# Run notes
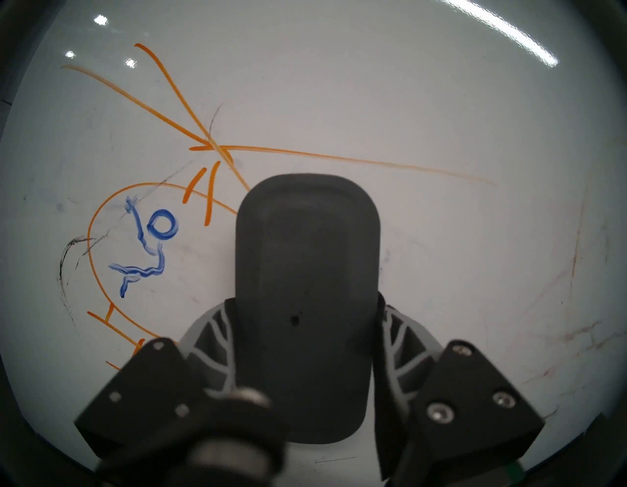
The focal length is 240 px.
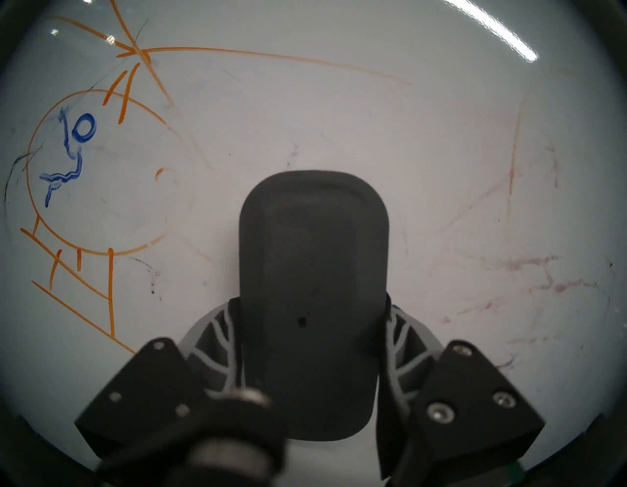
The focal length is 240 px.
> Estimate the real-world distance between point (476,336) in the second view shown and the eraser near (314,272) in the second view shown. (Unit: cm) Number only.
10.7
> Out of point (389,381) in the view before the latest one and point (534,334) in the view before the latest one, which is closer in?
point (389,381) in the view before the latest one
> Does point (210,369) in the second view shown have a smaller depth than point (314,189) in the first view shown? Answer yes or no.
Yes.
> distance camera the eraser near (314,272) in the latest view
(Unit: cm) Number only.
9.1
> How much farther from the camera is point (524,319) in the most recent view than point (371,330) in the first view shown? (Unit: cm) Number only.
2.1
